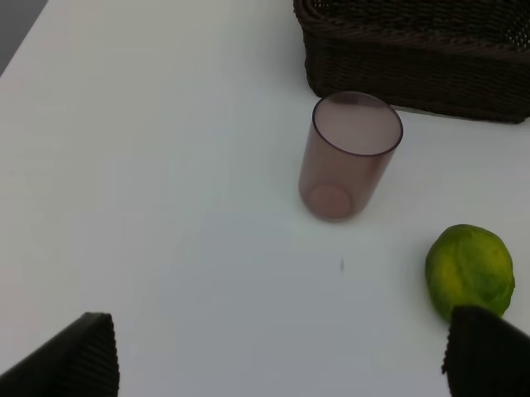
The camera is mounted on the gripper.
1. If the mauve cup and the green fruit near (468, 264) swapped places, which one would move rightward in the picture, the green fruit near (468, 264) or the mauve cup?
the mauve cup
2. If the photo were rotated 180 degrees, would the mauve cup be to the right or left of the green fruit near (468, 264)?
right
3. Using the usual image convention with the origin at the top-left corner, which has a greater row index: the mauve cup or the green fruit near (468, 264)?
the green fruit
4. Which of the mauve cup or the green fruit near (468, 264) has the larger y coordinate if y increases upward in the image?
the mauve cup
